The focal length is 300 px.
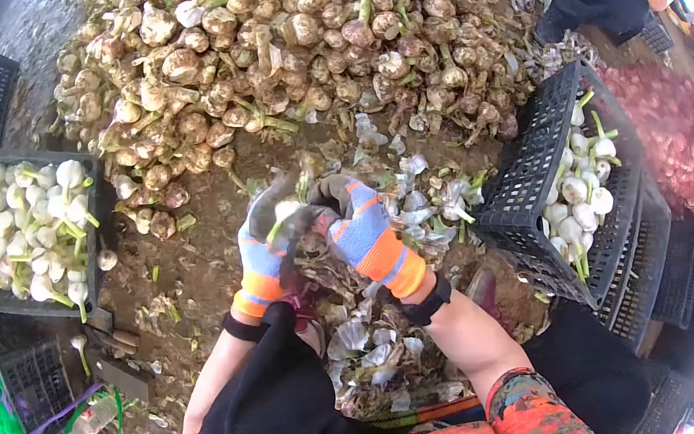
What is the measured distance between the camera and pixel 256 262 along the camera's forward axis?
0.327m

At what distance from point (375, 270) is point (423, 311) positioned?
0.081m

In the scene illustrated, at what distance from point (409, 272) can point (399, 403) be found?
14.13 inches

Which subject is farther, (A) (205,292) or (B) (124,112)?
(A) (205,292)

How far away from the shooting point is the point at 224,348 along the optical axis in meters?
0.316

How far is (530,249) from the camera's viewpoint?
1.563 feet

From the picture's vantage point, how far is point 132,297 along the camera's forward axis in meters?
0.513

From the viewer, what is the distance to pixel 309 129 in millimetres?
577

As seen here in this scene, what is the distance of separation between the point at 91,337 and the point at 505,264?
104.7cm

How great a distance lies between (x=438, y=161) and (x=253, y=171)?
386mm

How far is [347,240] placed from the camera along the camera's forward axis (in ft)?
0.972

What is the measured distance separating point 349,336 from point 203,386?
11.07 inches

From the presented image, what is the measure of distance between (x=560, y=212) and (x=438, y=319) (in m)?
0.414

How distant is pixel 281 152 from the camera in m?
0.573

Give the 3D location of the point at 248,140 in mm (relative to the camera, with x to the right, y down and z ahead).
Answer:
(-195, -156, 556)

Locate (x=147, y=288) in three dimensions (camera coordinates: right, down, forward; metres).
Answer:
(-0.427, 0.156, 0.516)

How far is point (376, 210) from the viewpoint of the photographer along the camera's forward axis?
301 millimetres

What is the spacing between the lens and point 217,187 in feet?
1.791

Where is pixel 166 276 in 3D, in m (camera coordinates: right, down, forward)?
(-0.372, 0.124, 0.522)
